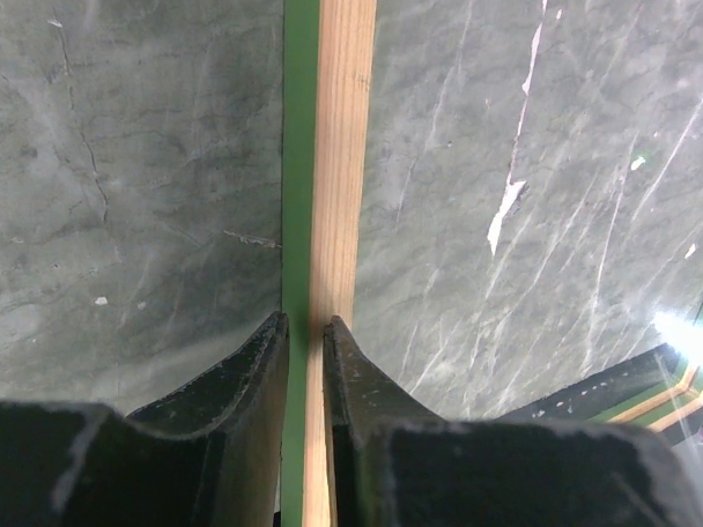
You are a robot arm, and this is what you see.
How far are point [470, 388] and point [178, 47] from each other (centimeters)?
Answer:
19.8 cm
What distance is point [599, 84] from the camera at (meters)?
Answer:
0.201 m
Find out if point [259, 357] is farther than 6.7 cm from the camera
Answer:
yes
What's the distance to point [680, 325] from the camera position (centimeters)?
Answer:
35.1 cm
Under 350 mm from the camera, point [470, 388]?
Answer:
yes
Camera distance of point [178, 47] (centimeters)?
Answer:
11.6 cm
